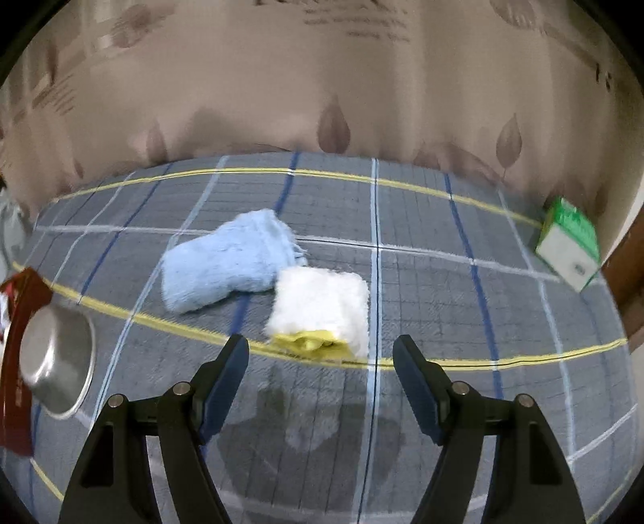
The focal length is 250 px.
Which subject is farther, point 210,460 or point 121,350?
point 121,350

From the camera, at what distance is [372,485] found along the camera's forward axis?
107 mm

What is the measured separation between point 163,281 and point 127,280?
0.084 m

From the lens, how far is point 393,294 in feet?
0.638

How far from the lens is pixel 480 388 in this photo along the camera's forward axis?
142 millimetres

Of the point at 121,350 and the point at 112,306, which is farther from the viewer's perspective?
the point at 112,306

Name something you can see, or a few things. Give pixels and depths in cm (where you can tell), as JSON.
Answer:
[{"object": "green-and-white carton", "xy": [572, 242]}, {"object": "white fluffy cloth", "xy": [322, 302]}, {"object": "checked bedspread", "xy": [423, 282], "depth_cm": 20.2}, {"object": "steel bowl", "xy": [56, 363]}, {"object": "pale blue fluffy cloth", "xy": [226, 266], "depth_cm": 17.5}, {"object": "curtain", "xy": [322, 81], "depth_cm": 23.3}]

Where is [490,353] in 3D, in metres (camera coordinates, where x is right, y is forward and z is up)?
(0.137, 0.159, -0.064)

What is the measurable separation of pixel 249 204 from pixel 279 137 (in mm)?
119

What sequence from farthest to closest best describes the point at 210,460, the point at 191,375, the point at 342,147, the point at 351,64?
the point at 342,147, the point at 351,64, the point at 191,375, the point at 210,460

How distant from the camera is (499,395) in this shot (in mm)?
137

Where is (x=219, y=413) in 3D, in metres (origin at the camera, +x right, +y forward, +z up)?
(-0.035, 0.071, -0.048)

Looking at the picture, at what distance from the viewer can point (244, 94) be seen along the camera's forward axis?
0.248 meters

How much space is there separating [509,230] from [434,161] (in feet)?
0.473

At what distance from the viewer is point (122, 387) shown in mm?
131

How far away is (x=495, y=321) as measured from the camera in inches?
6.99

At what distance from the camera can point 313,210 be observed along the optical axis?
25.6cm

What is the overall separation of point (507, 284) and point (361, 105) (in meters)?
0.265
